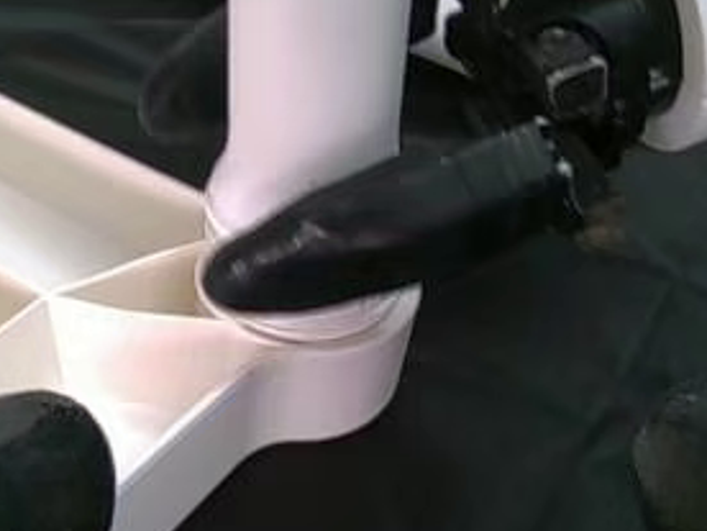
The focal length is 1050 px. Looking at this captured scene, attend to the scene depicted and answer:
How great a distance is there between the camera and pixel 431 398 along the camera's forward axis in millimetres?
275

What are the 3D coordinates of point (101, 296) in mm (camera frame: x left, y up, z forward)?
(59, -7, 240)

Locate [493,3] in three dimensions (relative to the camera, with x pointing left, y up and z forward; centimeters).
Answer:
(-2.6, 4.9, 20.4)

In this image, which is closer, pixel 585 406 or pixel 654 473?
pixel 654 473

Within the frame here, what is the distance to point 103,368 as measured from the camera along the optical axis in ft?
0.790

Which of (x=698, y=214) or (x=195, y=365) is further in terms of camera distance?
(x=698, y=214)

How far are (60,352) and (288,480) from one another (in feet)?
0.207

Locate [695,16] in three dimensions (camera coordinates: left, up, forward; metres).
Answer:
(-0.064, 0.046, 0.205)

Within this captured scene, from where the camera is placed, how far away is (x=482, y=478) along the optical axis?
25.8 centimetres

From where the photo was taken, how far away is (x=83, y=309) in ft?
0.769

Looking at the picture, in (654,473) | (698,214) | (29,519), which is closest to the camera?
(29,519)

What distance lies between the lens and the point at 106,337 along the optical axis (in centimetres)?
23.7

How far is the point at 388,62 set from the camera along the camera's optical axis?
19.8 cm

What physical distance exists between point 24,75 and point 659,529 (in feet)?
1.057

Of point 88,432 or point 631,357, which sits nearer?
point 88,432

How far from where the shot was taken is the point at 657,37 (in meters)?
0.209

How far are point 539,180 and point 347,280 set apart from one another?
39 millimetres

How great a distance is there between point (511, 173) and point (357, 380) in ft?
0.232

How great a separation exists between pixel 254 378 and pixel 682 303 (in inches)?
5.47

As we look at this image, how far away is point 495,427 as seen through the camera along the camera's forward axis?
0.884 ft

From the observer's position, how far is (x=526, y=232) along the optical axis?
19.9 centimetres

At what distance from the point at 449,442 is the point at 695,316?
87 millimetres

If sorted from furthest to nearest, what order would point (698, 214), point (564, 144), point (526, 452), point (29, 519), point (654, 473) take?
point (698, 214) → point (526, 452) → point (564, 144) → point (654, 473) → point (29, 519)
